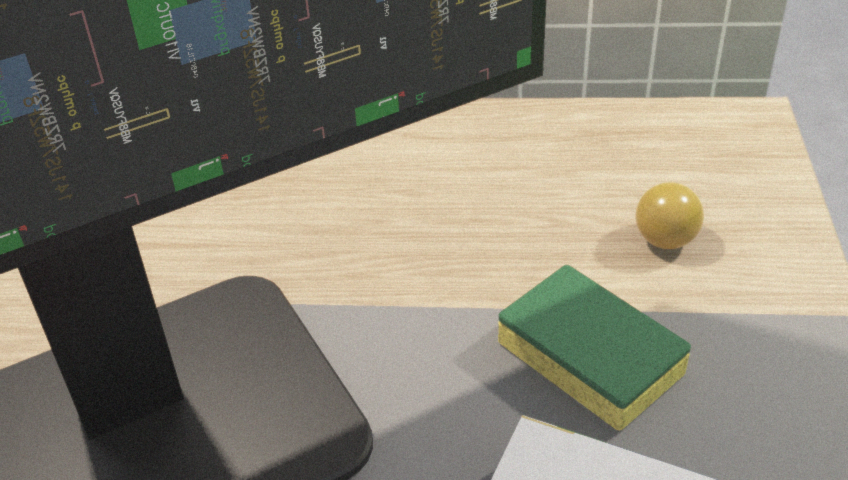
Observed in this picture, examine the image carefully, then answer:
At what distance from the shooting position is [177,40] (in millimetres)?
448

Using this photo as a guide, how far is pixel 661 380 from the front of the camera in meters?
0.58

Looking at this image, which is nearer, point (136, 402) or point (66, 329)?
point (66, 329)

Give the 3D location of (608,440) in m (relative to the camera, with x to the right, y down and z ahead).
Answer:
(0.101, 0.109, 0.575)

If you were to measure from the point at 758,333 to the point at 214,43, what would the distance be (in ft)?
1.20

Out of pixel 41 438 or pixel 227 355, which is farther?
pixel 227 355

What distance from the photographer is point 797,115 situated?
231.3 cm

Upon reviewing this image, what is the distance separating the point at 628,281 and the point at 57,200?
1.167ft

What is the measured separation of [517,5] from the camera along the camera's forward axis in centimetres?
53.3

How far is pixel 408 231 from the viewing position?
0.71 m

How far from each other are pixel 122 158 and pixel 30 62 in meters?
0.06

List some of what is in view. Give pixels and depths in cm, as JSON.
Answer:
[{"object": "sponge", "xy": [593, 345], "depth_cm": 59.2}]

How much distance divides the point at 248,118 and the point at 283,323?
179 mm

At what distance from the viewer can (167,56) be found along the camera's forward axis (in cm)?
45.0

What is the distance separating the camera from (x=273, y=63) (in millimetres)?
479

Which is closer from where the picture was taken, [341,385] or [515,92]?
[341,385]

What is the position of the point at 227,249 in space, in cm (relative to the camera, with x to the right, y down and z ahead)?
(-13.1, 0.6, 70.2)

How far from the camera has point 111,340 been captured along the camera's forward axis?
54.2 cm
